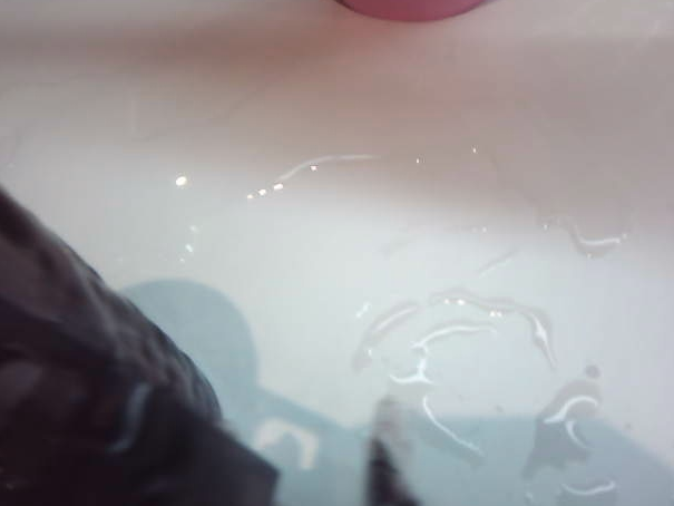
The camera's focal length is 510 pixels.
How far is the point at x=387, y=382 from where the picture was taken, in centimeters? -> 13.7
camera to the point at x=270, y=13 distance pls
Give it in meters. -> 0.261
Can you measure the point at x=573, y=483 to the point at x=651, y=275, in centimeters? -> 6.0
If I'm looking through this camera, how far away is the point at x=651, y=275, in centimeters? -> 13.6
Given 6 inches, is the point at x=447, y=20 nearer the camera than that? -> no
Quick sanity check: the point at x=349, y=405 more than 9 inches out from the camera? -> no
